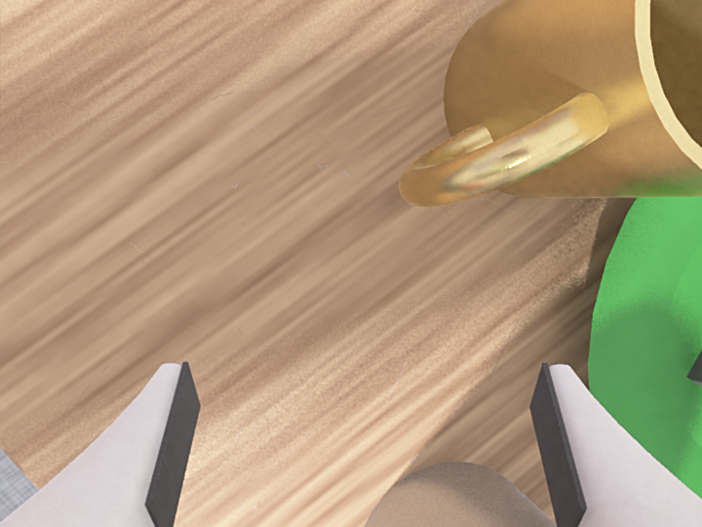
What is the Euclidean distance between the mug seen at (608, 104) and pixel (311, 287)? Measure in inches. Number only.
Answer: 4.3
Work out how far pixel (370, 427) is from pixel (645, 287). Measure in inches. Number only.
Answer: 4.2
Is pixel (676, 44) nearer the camera than the mug seen at (608, 104) is? Answer yes or no.
Answer: No
